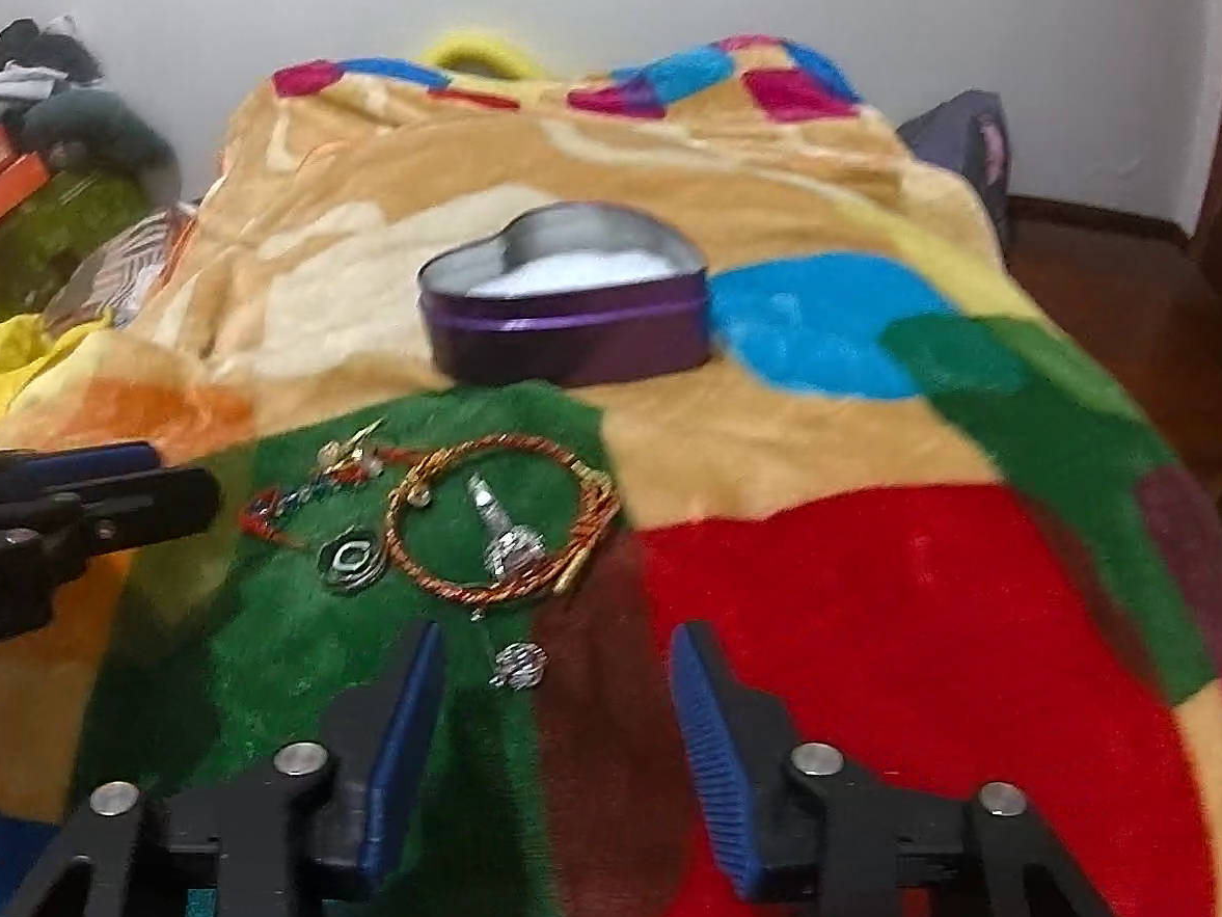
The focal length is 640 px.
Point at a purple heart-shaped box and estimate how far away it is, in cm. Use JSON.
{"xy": [642, 328], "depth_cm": 19.7}
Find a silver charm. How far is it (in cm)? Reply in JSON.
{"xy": [515, 548], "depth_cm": 15.9}
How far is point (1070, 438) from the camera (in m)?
0.159
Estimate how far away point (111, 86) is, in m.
1.245
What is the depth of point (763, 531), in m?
0.147
